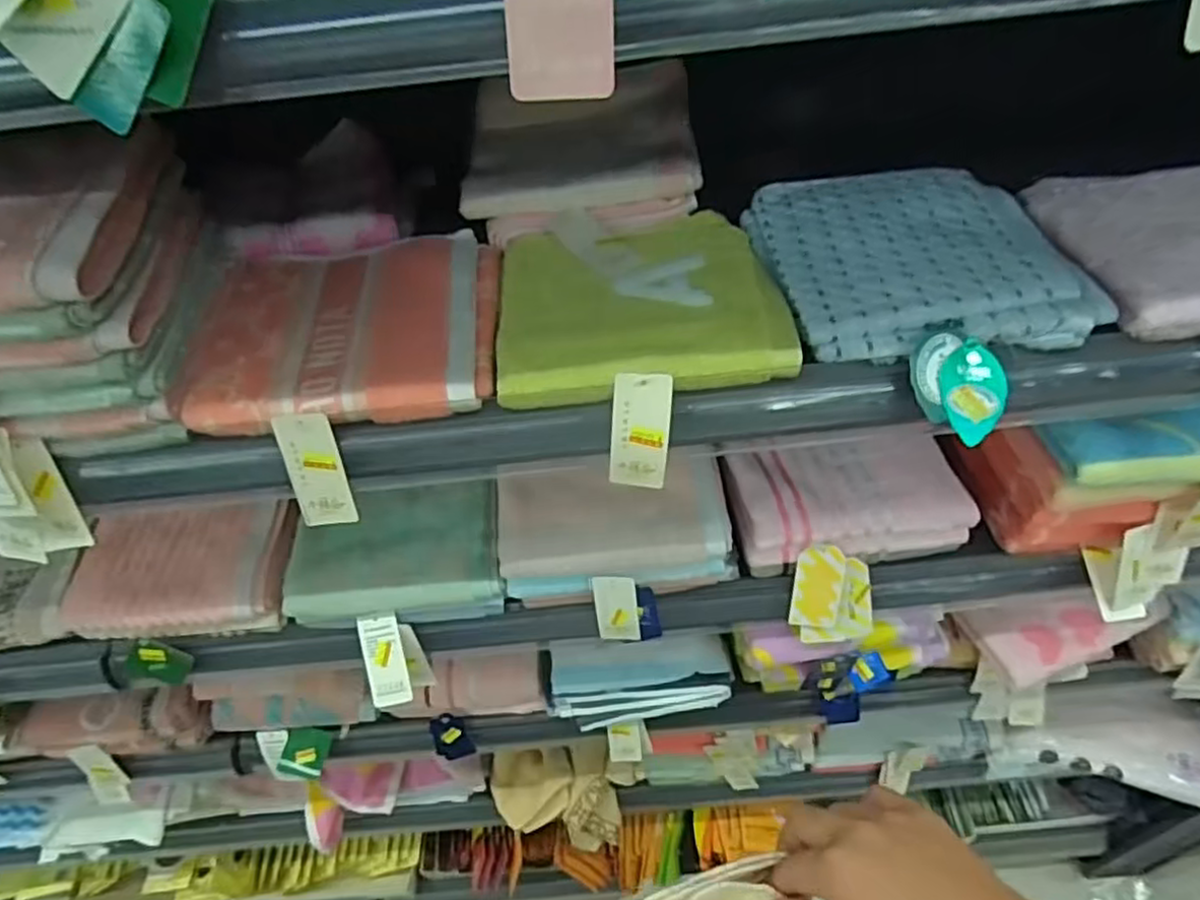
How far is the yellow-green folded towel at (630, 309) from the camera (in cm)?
47.6
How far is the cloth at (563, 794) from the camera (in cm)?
103.3
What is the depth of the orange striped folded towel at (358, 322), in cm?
48.0
